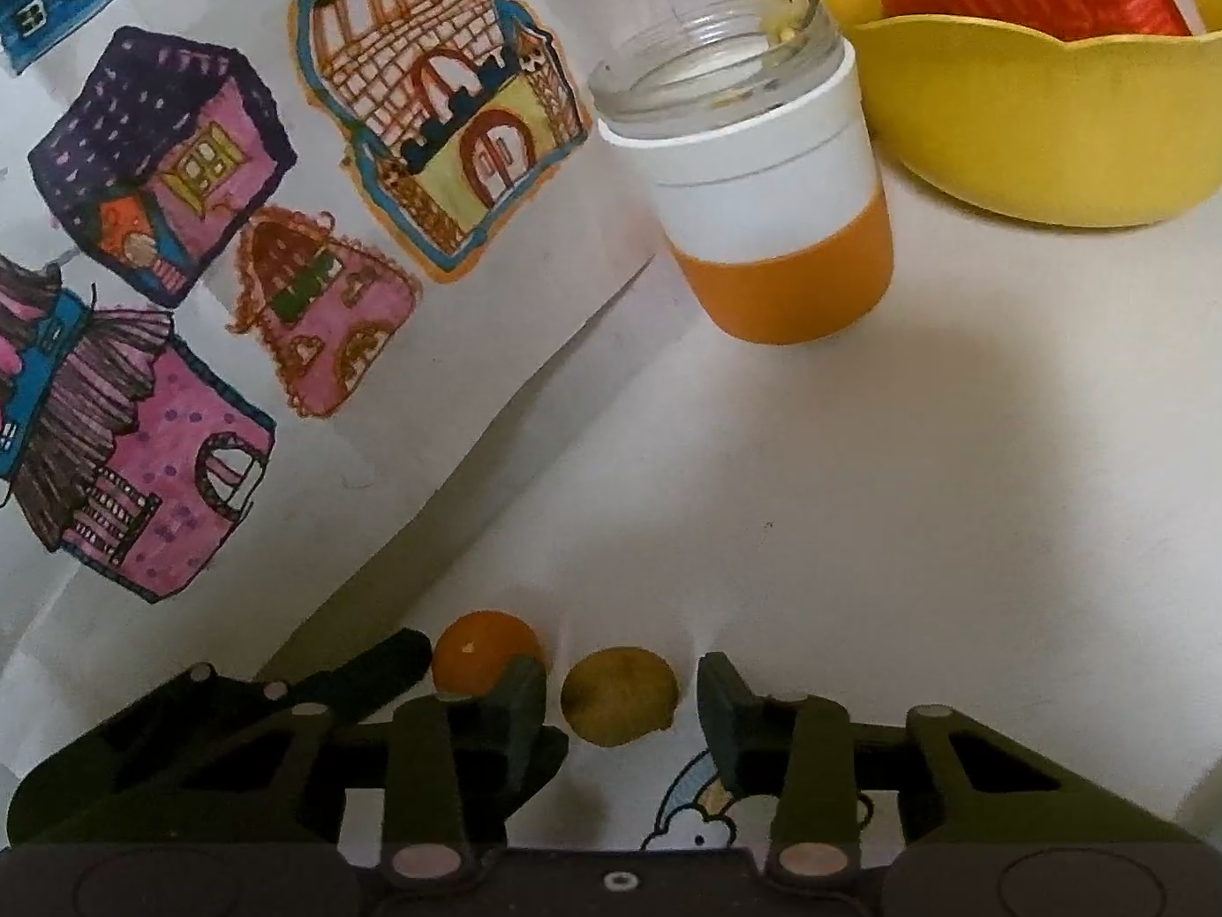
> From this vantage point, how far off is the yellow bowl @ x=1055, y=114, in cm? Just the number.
13.7
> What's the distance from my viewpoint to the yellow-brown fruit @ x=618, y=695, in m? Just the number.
0.159
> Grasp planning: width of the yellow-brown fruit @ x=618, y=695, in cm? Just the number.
3.1
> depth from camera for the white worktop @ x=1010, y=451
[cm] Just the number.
16.6
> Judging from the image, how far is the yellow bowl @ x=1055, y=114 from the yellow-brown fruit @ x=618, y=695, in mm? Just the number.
209
